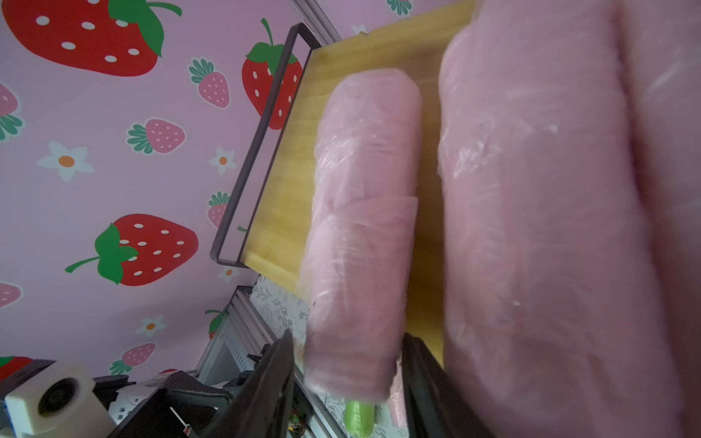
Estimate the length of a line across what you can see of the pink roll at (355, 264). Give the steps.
Actual size ≈ 13.7 cm
Edge pixels: (340, 397), (378, 70)
Size in the image = sqrt((378 - 340)^2 + (397 - 70)^2) = 329 px
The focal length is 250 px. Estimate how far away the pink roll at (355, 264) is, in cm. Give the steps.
Distance from the camera = focal length * actual size / size in the image = 250 * 13.7 / 329 = 10.4 cm
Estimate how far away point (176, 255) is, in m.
0.610
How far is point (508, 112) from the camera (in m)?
0.081
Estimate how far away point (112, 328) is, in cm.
57.0
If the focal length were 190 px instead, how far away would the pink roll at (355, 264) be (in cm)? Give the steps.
Distance from the camera = focal length * actual size / size in the image = 190 * 13.7 / 329 = 7.9 cm
